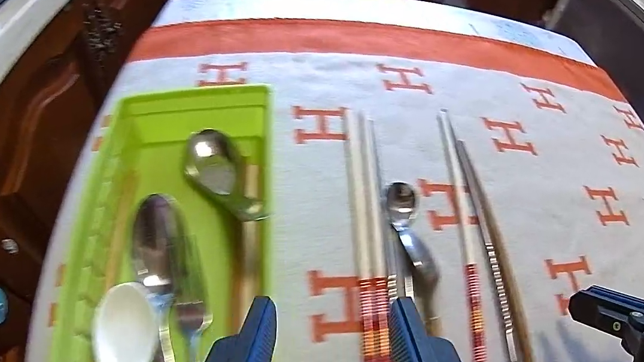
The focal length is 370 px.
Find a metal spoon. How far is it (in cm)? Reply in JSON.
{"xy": [215, 162], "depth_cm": 24.8}
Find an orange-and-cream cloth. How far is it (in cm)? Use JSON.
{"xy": [587, 200], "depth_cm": 28.1}
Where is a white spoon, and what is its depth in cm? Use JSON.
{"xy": [125, 318], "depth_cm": 17.9}
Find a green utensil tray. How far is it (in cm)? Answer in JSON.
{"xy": [138, 159], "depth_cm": 25.8}
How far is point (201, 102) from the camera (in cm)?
25.0
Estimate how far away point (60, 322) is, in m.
0.147
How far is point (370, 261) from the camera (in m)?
0.232
